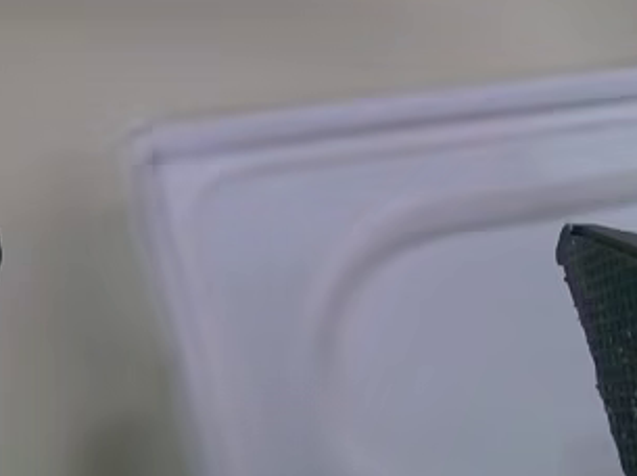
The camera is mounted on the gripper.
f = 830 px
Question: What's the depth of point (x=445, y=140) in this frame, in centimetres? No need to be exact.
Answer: 15 cm.

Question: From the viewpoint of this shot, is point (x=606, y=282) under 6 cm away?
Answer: Nope.

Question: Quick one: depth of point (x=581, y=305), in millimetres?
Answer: 103 mm.

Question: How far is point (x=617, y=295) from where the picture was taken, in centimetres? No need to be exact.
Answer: 9 cm.

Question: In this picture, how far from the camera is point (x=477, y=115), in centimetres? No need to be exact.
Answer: 15 cm.

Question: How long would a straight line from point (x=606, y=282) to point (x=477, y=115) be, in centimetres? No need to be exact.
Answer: 6 cm.

